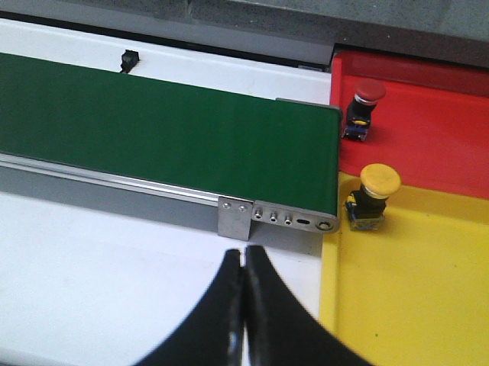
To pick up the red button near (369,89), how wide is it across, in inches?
roughly 1.4 inches
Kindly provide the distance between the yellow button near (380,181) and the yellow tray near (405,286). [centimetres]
roughly 10.8 centimetres
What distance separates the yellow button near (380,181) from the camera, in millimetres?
roughly 362 millimetres
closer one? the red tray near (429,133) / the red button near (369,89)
the red button
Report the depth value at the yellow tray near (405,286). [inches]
roughly 14.7 inches
